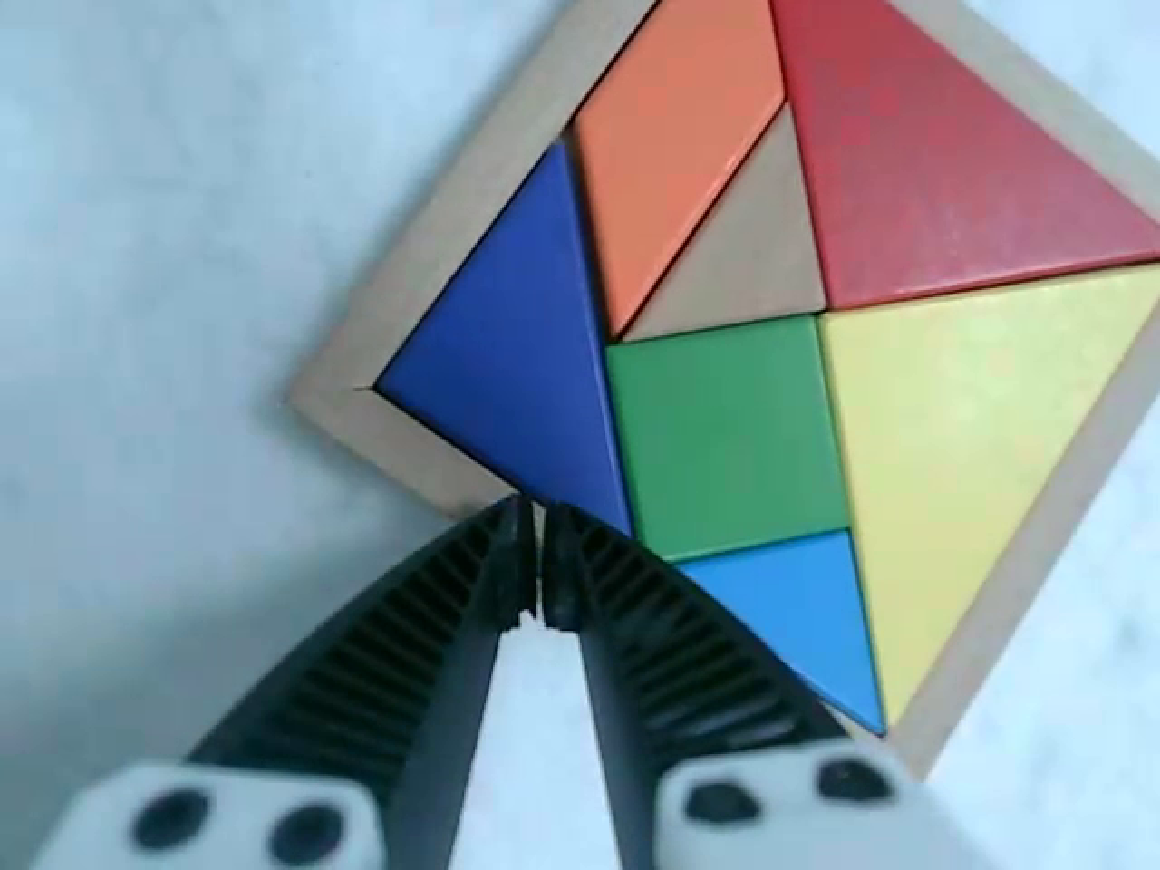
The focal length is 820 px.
[request] What's the distance from my viewpoint to the dark blue triangle at (501, 367)?
A: 7.5 centimetres B: 2.6 centimetres C: 12.8 centimetres D: 4.4 centimetres
[reply] C
[request] Is the green square's width under 1.9 centimetres?
A: No B: Yes
[reply] A
[request] depth of the tan triangle at (747, 267)
A: 21.4 centimetres B: 35.2 centimetres C: 7.9 centimetres D: 13.0 centimetres
[reply] D
